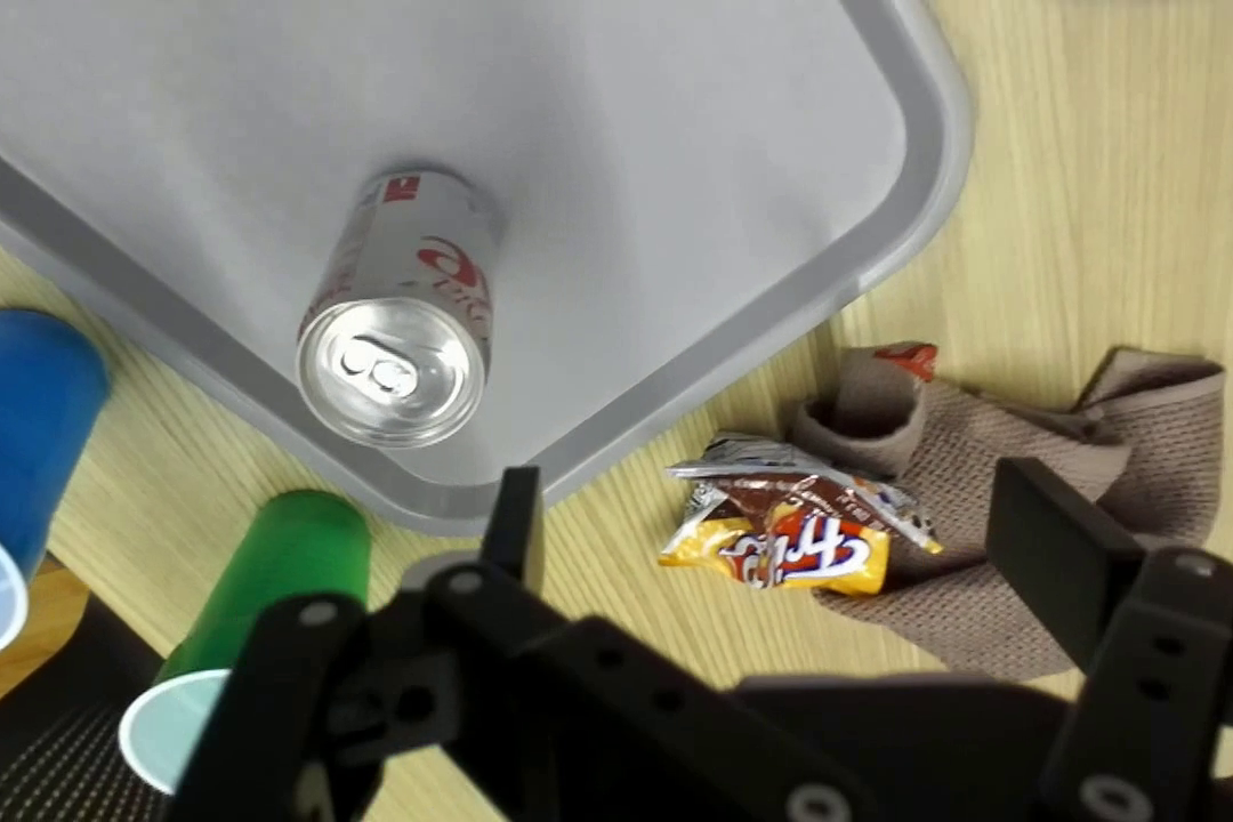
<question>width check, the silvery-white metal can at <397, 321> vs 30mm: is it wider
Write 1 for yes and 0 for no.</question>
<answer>1</answer>
